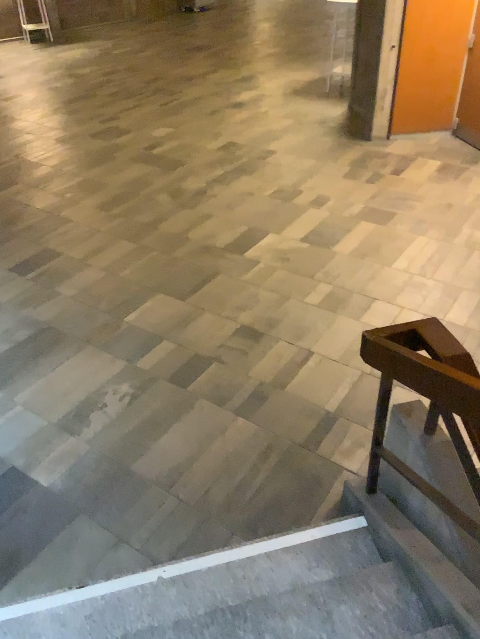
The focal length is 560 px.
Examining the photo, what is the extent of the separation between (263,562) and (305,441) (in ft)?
2.64

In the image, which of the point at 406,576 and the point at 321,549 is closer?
the point at 406,576

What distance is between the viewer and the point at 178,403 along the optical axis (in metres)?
3.24

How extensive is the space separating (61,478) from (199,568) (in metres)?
0.92

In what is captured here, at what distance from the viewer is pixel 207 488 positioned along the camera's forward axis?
277cm

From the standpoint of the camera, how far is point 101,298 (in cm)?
411

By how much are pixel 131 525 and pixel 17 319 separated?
1.95 m

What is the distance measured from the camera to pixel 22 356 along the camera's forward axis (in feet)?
11.8

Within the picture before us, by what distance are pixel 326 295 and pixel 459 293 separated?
95 centimetres

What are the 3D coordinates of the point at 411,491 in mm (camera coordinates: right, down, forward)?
(721, 723, 2362)

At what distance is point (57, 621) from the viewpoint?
214cm

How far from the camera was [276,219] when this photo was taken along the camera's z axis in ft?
16.3

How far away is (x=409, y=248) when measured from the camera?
4548 mm

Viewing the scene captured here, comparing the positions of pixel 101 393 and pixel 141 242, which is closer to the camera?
pixel 101 393

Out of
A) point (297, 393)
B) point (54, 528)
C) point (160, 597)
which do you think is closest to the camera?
point (160, 597)

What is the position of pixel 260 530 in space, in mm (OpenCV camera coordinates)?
(94, 957, 2549)

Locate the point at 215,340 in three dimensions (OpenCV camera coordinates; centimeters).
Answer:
(-16, 14, 369)

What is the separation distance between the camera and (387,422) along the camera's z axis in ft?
7.94

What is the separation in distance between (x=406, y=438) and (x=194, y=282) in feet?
7.51

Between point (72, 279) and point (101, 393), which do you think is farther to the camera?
point (72, 279)

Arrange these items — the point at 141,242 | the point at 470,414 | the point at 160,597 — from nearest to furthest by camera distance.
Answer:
the point at 470,414
the point at 160,597
the point at 141,242

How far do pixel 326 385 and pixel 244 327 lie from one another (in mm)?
754

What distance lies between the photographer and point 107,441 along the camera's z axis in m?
3.03
